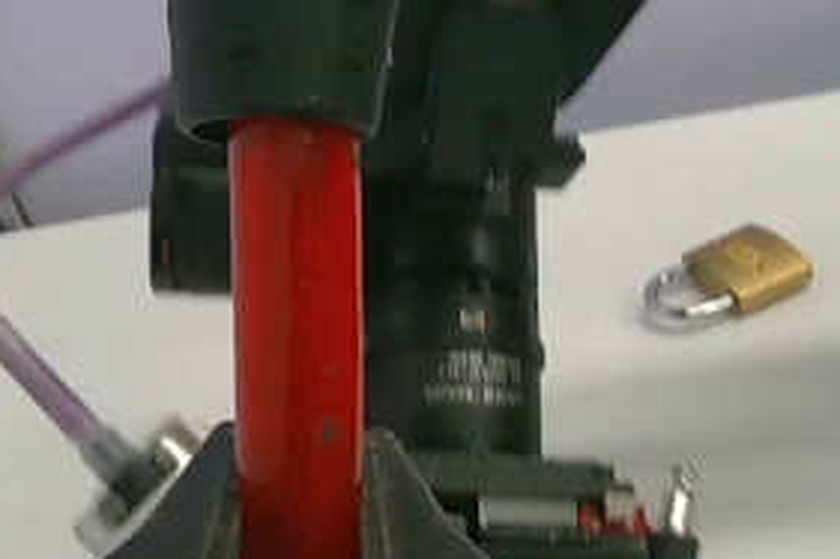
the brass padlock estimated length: 3 in.
